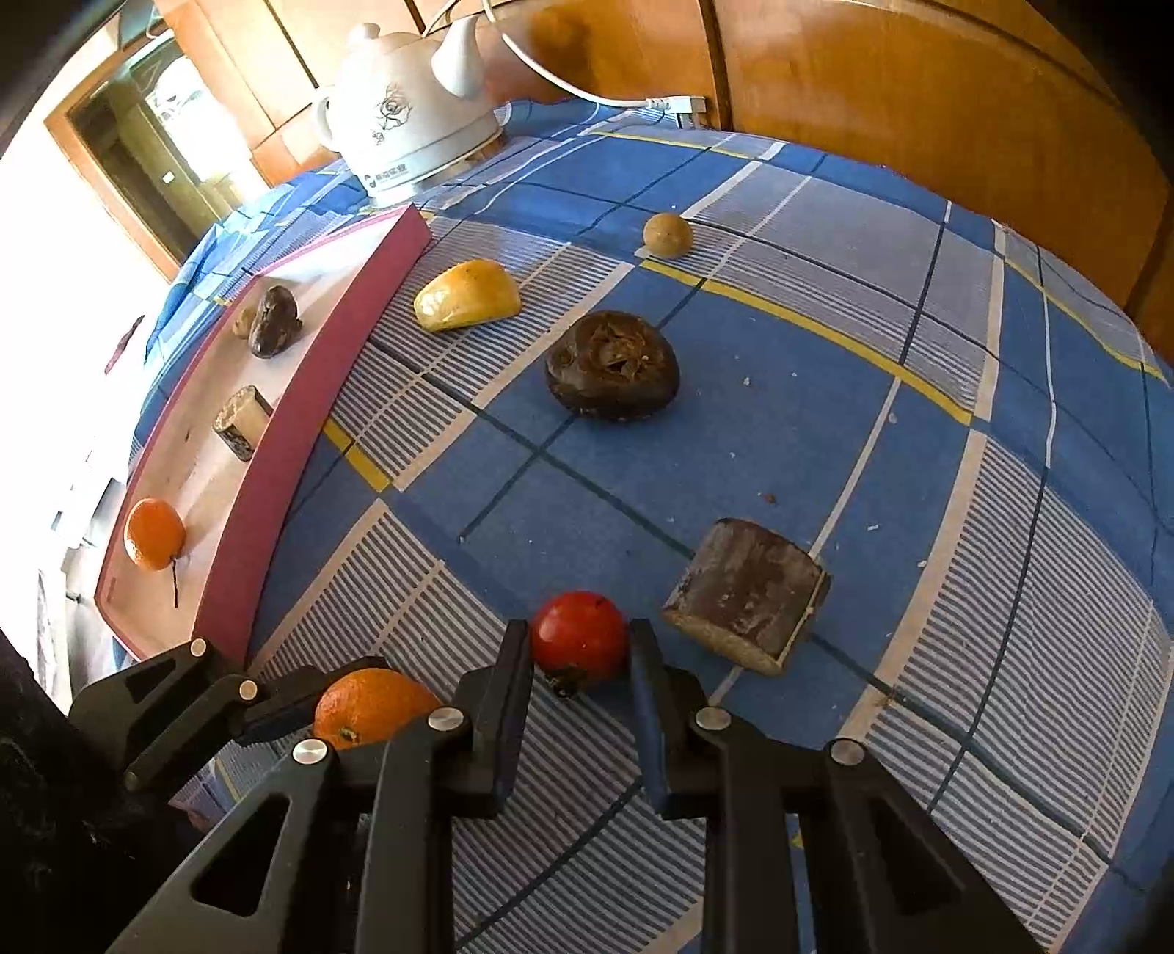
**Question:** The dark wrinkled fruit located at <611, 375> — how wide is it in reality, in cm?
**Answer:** 5 centimeters

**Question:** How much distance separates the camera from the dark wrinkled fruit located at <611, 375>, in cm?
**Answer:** 14 centimeters

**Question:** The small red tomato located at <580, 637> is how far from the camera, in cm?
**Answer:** 11 centimeters

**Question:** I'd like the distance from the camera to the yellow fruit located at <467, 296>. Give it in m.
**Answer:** 0.17 meters

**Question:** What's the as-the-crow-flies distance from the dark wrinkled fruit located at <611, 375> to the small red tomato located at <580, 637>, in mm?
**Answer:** 82 millimeters

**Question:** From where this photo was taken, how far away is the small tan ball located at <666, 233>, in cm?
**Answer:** 18 centimeters

